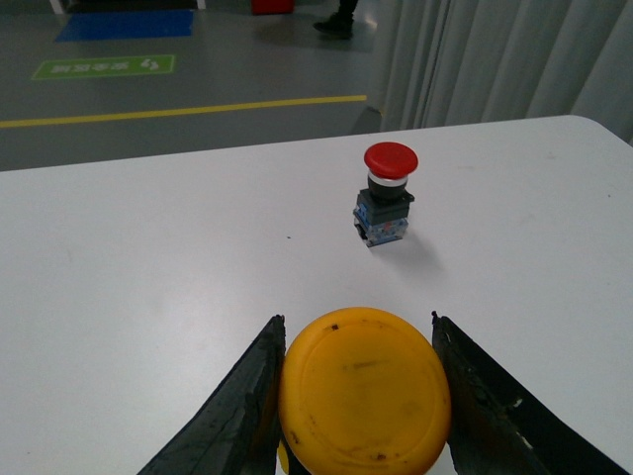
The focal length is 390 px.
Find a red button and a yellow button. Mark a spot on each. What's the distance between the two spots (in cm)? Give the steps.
Red button: at (386, 203), depth ~ 29.2 cm
Yellow button: at (365, 391), depth ~ 7.9 cm
Offset in the image plane ~ 7.2 cm
Depth offset = 29.2 - 7.9 = 21.3 cm
Total distance = sqrt(offset in the image plane**2 + depth offset**2) = sqrt(7.2**2 + 21.3**2) = 22.5 cm
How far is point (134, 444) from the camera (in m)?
0.210
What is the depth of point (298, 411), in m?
0.076
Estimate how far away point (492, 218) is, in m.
0.343
